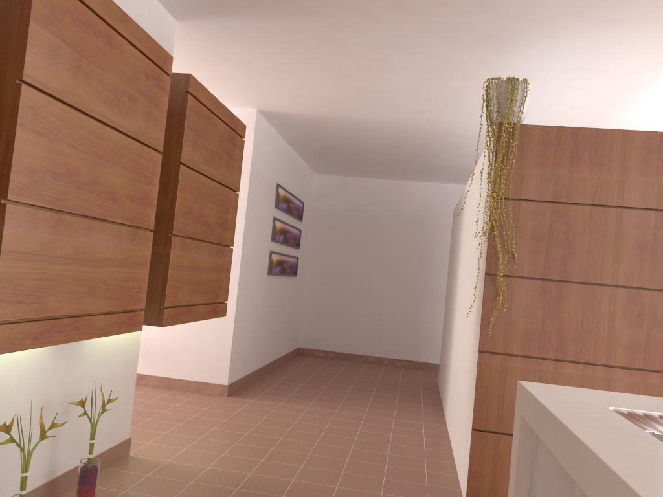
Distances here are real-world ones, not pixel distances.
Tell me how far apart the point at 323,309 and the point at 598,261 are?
5.21m

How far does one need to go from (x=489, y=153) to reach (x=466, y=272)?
110 cm

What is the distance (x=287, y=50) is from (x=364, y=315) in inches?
186

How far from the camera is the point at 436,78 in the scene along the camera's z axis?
3.85 m

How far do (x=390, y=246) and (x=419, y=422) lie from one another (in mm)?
3419

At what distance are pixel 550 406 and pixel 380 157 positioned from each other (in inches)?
199

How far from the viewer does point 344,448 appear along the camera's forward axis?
12.3 ft

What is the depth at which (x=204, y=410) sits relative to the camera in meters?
4.37

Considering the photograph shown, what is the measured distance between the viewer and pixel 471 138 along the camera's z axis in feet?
17.3

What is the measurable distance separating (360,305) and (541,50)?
16.3 ft

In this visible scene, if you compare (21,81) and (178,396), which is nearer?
(21,81)

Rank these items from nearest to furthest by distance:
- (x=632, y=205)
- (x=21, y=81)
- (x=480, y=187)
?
1. (x=21, y=81)
2. (x=632, y=205)
3. (x=480, y=187)

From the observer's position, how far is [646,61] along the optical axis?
326 centimetres

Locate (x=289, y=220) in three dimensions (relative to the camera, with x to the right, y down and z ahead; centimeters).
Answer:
(-48, -33, 666)

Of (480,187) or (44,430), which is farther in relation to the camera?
(480,187)

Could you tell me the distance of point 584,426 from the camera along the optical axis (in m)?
1.44

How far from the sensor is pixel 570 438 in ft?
4.50

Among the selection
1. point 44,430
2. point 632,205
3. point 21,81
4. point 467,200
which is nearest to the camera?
point 21,81

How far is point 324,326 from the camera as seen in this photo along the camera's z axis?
7.83 metres

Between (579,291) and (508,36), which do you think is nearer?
(579,291)

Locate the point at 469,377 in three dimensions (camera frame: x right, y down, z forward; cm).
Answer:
(79, 74, 331)

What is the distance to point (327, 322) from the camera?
7.83 meters

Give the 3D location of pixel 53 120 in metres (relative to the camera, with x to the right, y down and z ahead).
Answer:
(-0.85, -0.39, 1.76)
